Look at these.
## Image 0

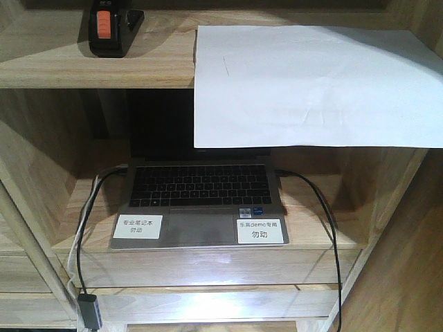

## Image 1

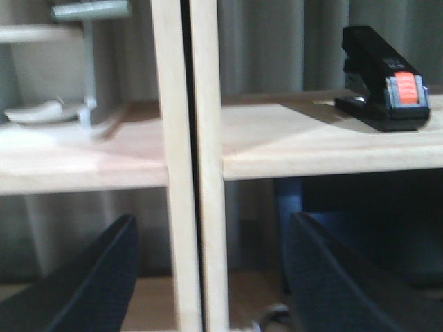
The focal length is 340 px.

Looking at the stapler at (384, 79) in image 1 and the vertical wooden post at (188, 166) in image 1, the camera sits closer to the vertical wooden post.
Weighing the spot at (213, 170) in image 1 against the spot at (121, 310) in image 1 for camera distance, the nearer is the spot at (121, 310) in image 1.
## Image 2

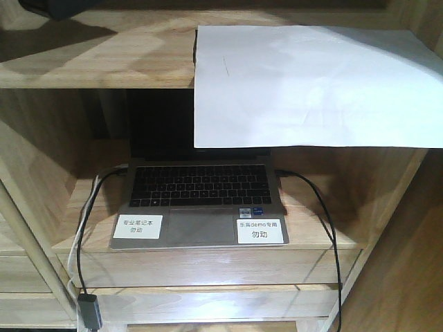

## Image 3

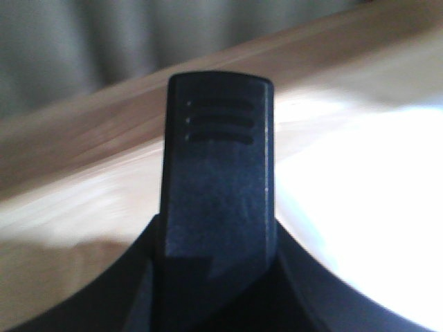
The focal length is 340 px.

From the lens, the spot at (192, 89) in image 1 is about 23.9 cm away.
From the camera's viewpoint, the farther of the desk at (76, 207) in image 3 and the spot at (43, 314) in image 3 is the desk at (76, 207) in image 3.
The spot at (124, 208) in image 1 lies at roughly 68.0 cm from the camera.
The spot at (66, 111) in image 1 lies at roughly 40.9 cm from the camera.
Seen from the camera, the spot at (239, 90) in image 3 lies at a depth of 10.0 cm.
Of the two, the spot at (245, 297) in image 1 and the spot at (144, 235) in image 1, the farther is the spot at (144, 235) in image 1.
